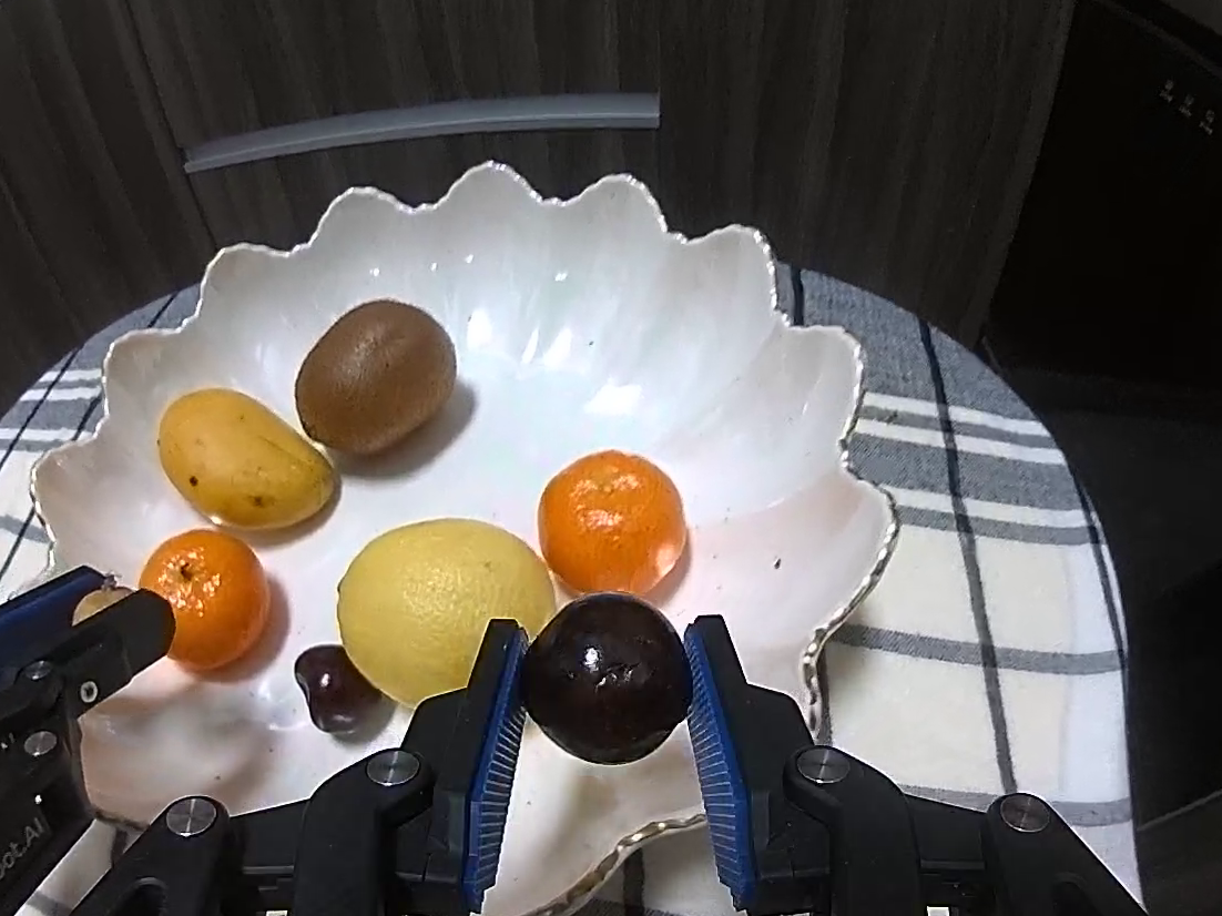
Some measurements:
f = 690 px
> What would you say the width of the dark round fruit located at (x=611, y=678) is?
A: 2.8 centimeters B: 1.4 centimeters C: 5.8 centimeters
A
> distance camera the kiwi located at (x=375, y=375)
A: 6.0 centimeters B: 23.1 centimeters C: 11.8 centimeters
B
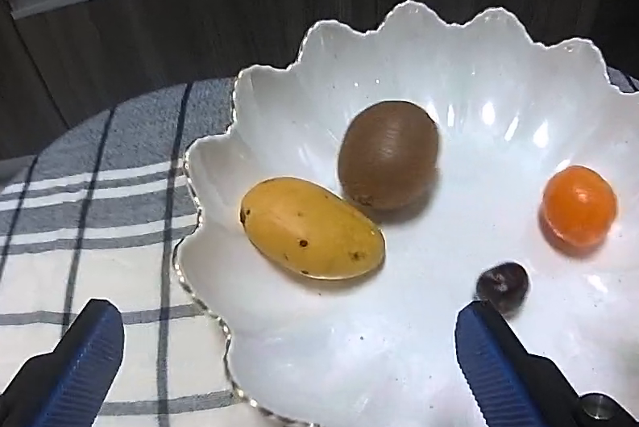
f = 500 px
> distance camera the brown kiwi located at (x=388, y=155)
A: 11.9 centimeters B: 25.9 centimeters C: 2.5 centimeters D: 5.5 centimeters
B
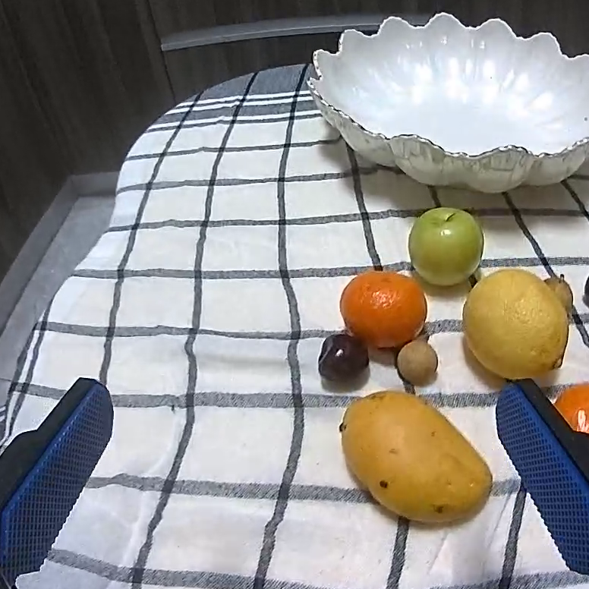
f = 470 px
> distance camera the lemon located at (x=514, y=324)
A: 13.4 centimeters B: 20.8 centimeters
B
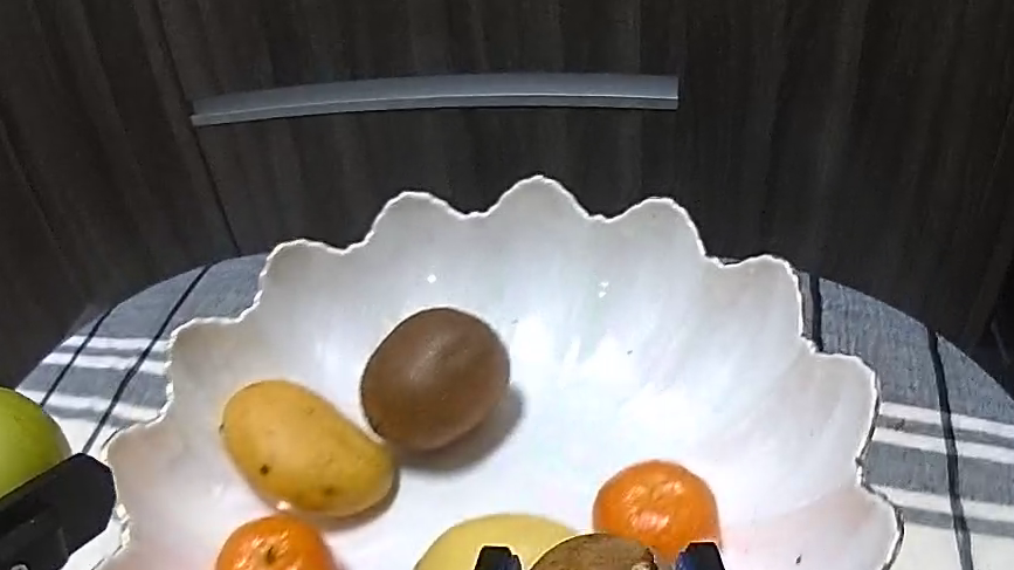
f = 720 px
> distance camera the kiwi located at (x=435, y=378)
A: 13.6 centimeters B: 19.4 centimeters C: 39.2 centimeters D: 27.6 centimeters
D
